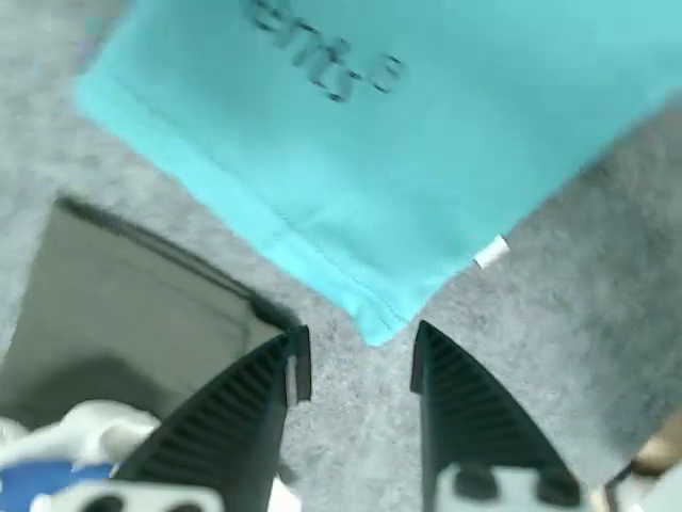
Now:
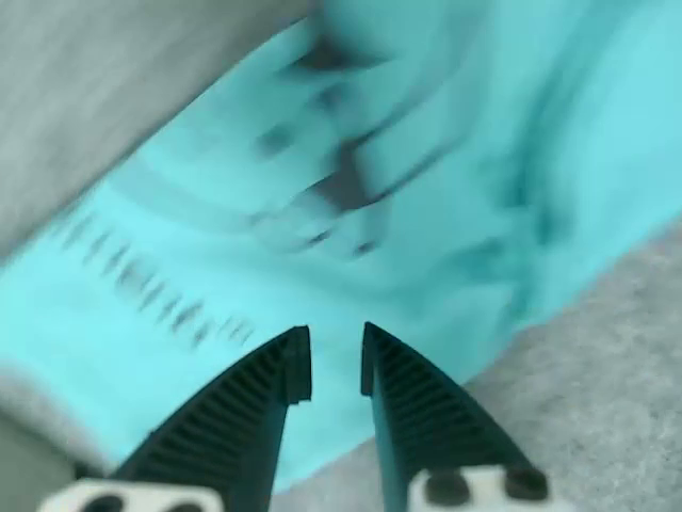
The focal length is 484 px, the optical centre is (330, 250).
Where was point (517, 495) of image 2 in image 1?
on the gripper
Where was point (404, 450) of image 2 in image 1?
on the gripper
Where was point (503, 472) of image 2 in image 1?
on the gripper
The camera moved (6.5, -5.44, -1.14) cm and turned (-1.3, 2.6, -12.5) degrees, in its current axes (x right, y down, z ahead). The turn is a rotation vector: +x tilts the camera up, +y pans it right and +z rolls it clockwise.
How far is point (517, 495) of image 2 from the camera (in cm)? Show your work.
Same point in image 1: it moves with the camera, so can't triangulate
Depth by eye ≈ 7.2 cm
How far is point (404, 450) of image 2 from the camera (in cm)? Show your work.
Same point in image 1: it moves with the camera, so can't triangulate
Depth by eye ≈ 8.5 cm
